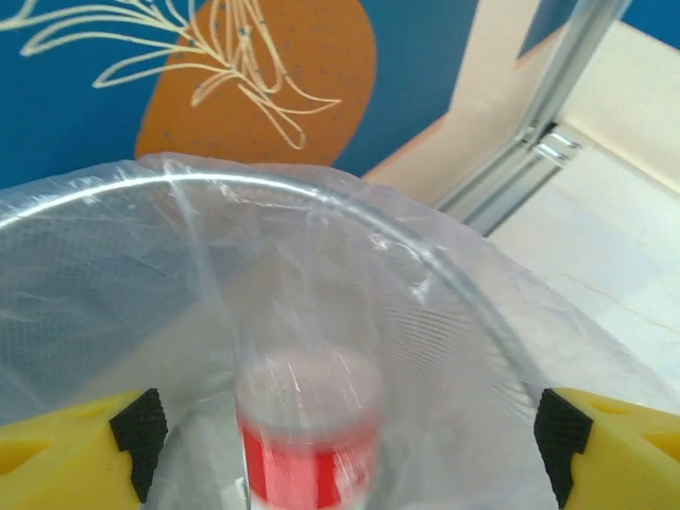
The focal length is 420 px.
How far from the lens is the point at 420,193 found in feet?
1.557

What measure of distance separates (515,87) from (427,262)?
15.88 inches

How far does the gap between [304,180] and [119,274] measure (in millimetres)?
102

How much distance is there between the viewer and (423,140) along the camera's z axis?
1.276 feet

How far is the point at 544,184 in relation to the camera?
1.678 ft

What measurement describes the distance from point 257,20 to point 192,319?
16.9 cm

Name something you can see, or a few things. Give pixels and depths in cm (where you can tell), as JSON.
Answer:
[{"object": "bin", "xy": [213, 186], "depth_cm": 17.2}, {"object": "blurred red-labelled bottle", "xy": [308, 426]}]

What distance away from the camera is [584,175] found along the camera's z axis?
1.694ft

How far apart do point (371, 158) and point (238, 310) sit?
167mm

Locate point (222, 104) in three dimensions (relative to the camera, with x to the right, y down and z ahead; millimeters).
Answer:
(-57, -72, 199)

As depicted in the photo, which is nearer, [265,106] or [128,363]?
[265,106]

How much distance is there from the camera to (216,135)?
0.209 metres

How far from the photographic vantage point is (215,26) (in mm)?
170

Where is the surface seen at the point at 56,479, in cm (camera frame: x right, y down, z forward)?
(-4.3, 3.4, 6.2)

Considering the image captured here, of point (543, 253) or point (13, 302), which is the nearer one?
point (13, 302)

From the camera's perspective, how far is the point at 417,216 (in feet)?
0.551

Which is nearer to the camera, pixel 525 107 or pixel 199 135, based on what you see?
pixel 199 135

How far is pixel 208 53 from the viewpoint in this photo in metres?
0.176
